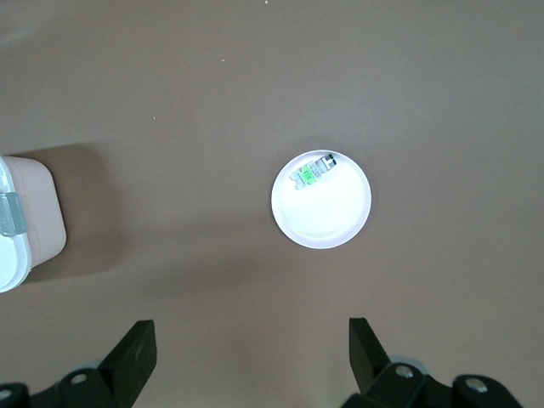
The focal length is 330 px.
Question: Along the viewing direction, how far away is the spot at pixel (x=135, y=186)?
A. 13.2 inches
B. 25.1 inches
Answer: B. 25.1 inches

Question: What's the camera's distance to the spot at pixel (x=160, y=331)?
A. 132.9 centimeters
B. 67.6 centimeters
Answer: B. 67.6 centimeters

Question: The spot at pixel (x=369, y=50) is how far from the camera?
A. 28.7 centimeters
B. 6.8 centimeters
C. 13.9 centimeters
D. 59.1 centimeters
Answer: D. 59.1 centimeters

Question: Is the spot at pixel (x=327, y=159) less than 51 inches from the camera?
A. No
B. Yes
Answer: B. Yes

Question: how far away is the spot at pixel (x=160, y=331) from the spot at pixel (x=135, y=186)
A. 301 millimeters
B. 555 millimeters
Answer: A. 301 millimeters

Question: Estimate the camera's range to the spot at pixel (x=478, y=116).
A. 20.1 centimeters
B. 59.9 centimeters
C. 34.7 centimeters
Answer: B. 59.9 centimeters

